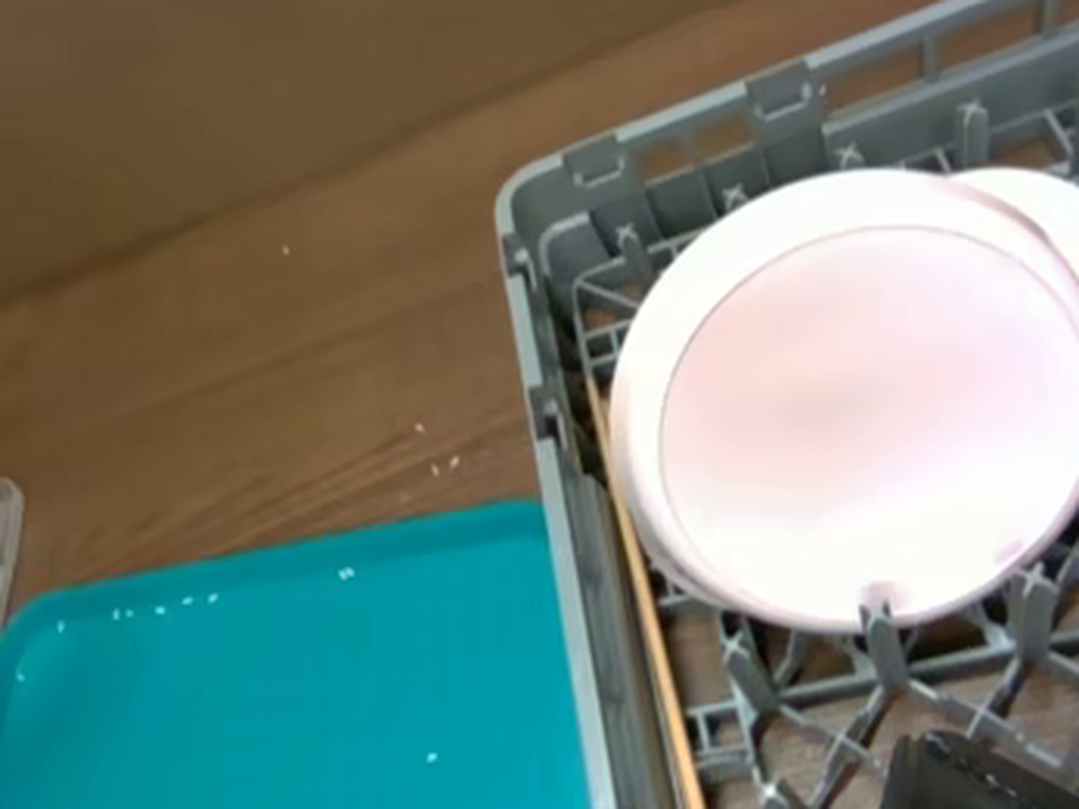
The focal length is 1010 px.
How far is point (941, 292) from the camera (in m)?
0.346
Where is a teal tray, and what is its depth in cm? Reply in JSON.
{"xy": [274, 785], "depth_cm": 53.4}
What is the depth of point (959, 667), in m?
0.407
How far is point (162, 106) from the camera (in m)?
0.710
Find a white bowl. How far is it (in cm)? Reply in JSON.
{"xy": [860, 404], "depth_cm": 36.5}
